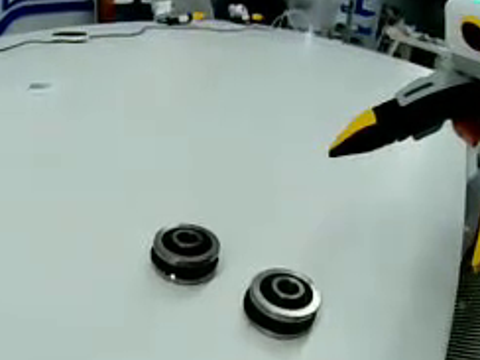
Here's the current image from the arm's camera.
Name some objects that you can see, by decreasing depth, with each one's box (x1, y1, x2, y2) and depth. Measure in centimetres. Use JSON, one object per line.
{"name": "black metal round bearing", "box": [150, 224, 220, 283], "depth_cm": 25.4}
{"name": "black metal round bearing", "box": [244, 268, 321, 338], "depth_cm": 22.2}

